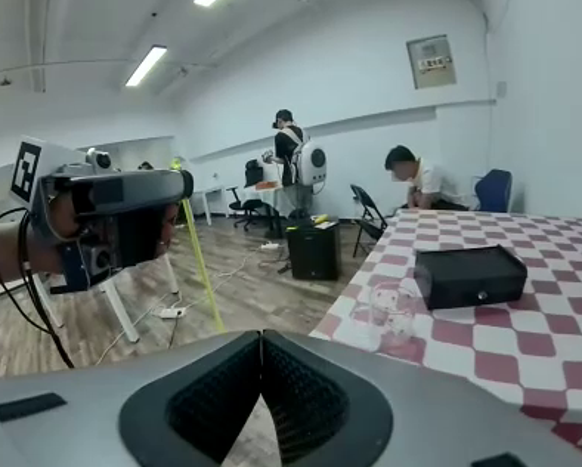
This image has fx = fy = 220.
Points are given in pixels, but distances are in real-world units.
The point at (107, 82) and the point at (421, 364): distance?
574cm.
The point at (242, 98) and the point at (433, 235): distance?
371cm.
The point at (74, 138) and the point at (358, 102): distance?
491cm.
